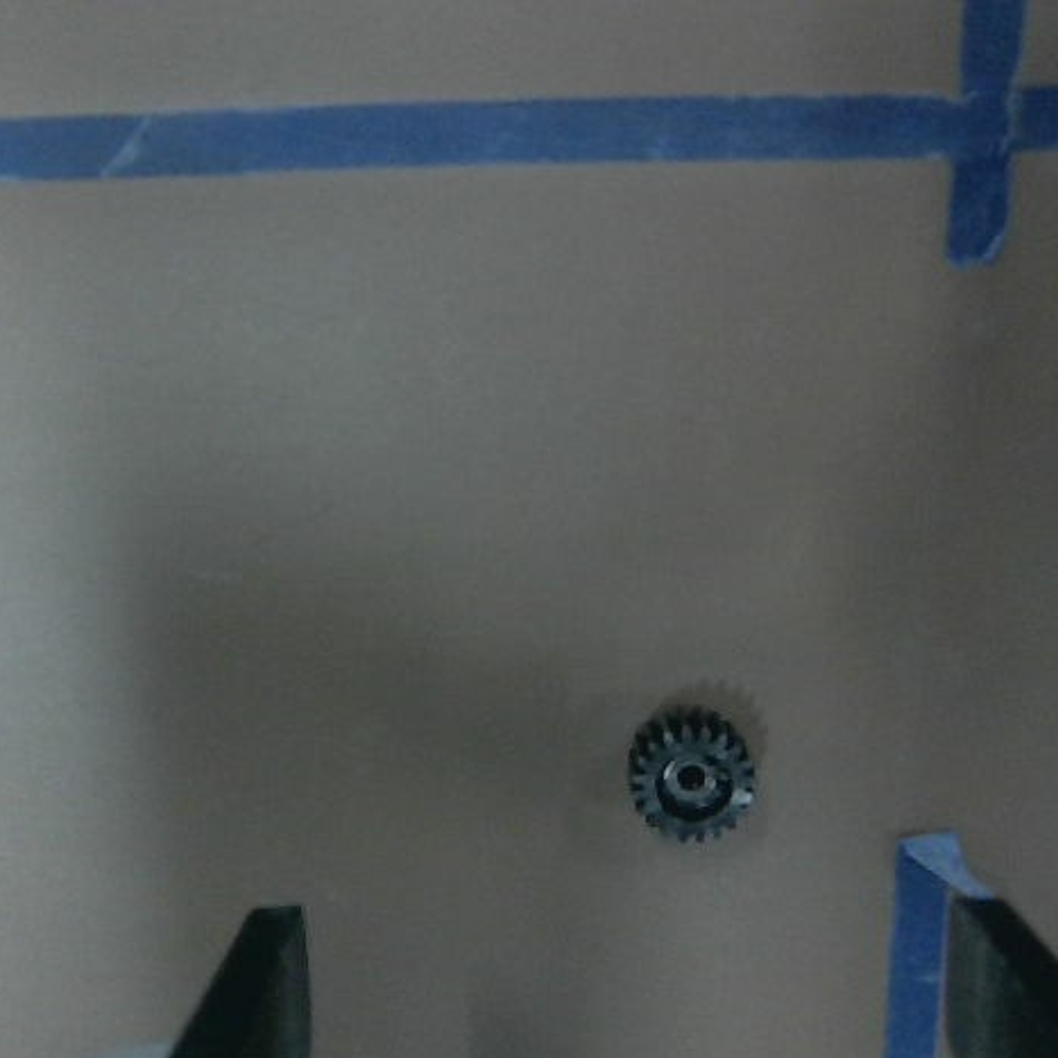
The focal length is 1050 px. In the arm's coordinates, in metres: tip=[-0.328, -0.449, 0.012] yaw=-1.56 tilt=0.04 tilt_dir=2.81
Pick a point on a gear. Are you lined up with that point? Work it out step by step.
Gear: pixel (692, 769)
Where the gripper would land: (609, 828)
Offset right in the image ~ 0.015 m
Offset up in the image ~ 0.013 m
Image right, in the arm's axes = (cos(yaw), sin(yaw)) = (cos(-1.56), sin(-1.56)) = (0.011, -1.000)
Image up, in the arm's axes = (-sin(yaw), cos(yaw)) = (1.000, 0.011)
Move = offset right * image right + offset up * image up = 0.015 * (0.011, -1.000) + 0.013 * (1.000, 0.011) = (0.013, -0.015) m
New position = tip + move = (-0.328, -0.449) + (0.013, -0.015) = (-0.315, -0.464) m
Length of the move = sqrt(0.013**2 + (-0.015)**2) = 0.01985 m
Lined up (within 0.02 m)? 0.01985 < 0.02, so yes
